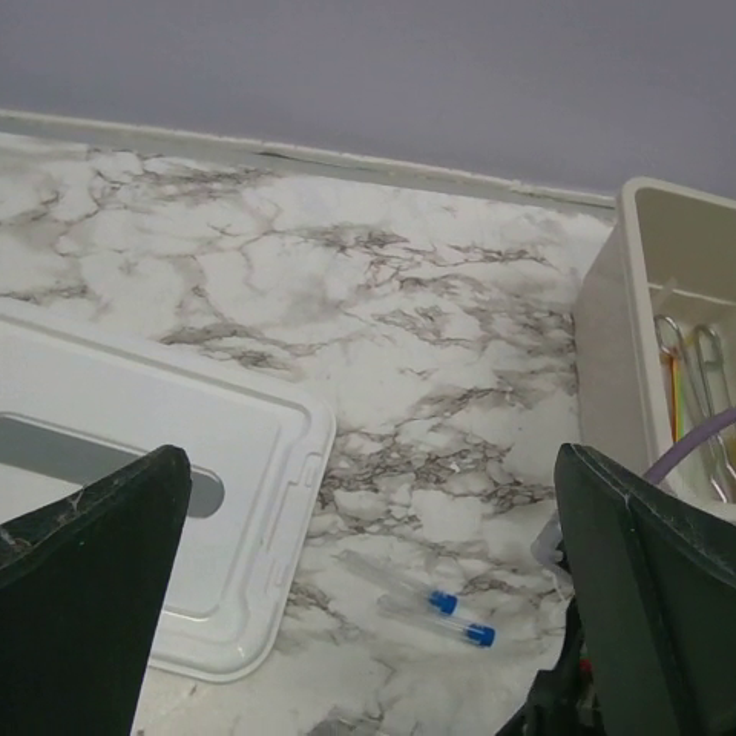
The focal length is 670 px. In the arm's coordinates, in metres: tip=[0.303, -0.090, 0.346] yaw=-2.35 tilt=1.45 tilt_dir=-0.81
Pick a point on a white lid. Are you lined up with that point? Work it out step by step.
White lid: pixel (29, 387)
Where the gripper would land if it went straight down: (268, 683)
Offset right in the picture ≈ -0.187 m
Offset up in the picture ≈ 0.182 m
Picture right, in the arm's axes = (cos(yaw), sin(yaw)) = (cos(-2.35), sin(-2.35)) = (-0.703, -0.711)
Picture up, in the arm's axes = (-sin(yaw), cos(yaw)) = (0.711, -0.703)
Move = offset right * picture right + offset up * picture up = -0.187 * (-0.703, -0.711) + 0.182 * (0.711, -0.703) = (0.261, 0.005) m
Target = tip + move = (0.303, -0.090) + (0.261, 0.005) = (0.564, -0.085) m
Distance to move = sqrt(0.261^2 + 0.005^2) = 0.261 m
Lined up (within 0.02 m)? 0.261 >= 0.02, so no
